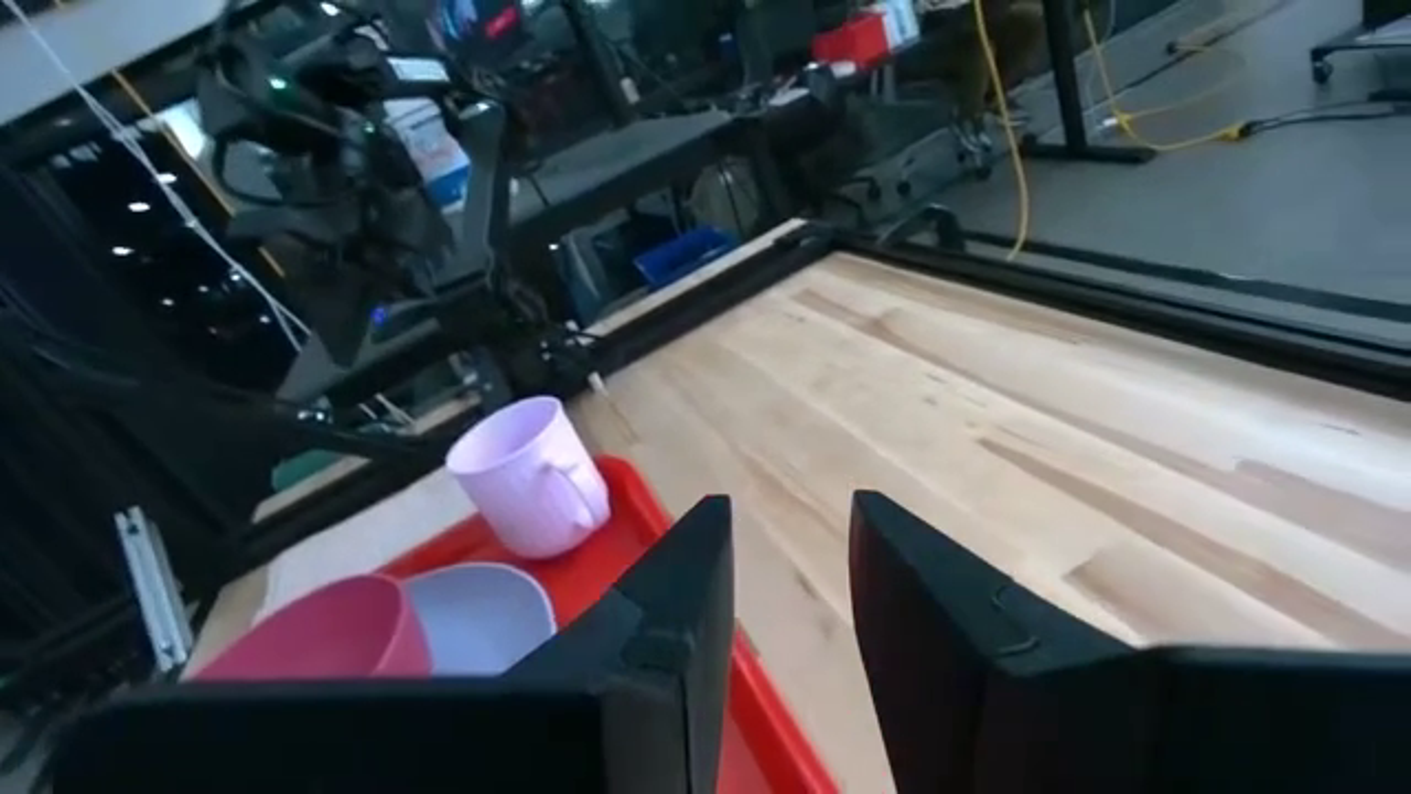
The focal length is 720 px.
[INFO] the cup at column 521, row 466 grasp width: 7.9 cm
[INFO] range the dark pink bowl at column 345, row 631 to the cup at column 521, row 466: 13.6 cm
